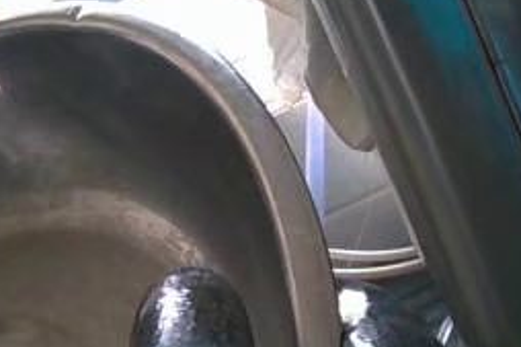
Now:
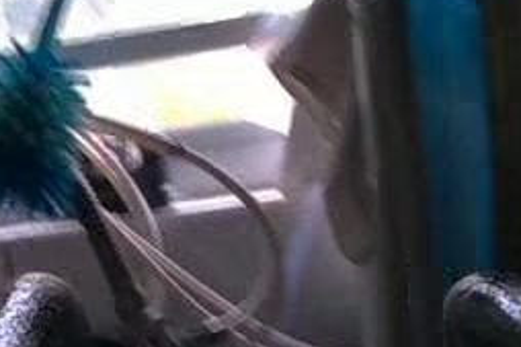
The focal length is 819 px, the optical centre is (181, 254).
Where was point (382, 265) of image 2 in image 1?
[378, 143]
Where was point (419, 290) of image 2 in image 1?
[422, 158]
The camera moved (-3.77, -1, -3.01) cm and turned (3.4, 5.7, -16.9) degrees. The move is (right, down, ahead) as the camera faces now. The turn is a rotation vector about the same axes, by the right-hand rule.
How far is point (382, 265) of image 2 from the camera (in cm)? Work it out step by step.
Same point in image 1: (378, 143)
Lens distortion: small
Corrected for the turn = (378, 143) rotated by (-3.4, -5.7, 16.9) degrees = (310, 242)
Disparity in x = 310 − 382 = -72 px
Pixels from centre = 310 − 181 = 129 px
Depth = (focal length × move right − pixels from centre × move ahead) / disparity = (819 × (-3.77) − 129 × (-3.01)) / (-72) = (-3087.63 − (-388.29)) / (-72) = -2699.34 / (-72) = 37.5 cm
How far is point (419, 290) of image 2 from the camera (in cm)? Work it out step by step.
Same point in image 1: (422, 158)
Lens distortion: small
Corrected for the turn = (422, 158) rotated by (-3.4, -5.7, 16.9) degrees = (346, 268)
Disparity in x = 346 − 419 = -73 px
Pixels from centre = 346 − 181 = 165 px
Depth = (focal length × move right − pixels from centre × move ahead) / disparity = (819 × (-3.77) − 165 × (-3.01)) / (-73) = (-3087.63 − (-496.65)) / (-73) = -2590.98 / (-73) = 35.5 cm
